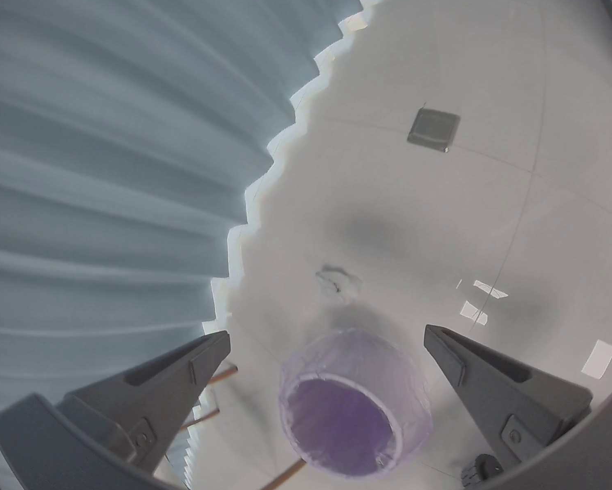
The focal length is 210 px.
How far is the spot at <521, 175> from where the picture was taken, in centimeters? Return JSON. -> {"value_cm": 32.0}
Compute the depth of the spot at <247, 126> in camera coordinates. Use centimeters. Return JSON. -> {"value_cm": 61.7}
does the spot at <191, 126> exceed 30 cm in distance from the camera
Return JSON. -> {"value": true}
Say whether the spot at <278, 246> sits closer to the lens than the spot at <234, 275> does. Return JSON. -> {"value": true}
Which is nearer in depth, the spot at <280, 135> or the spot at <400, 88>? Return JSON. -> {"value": "spot at <400, 88>"}
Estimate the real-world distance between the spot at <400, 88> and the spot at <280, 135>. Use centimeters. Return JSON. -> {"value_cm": 45.4}
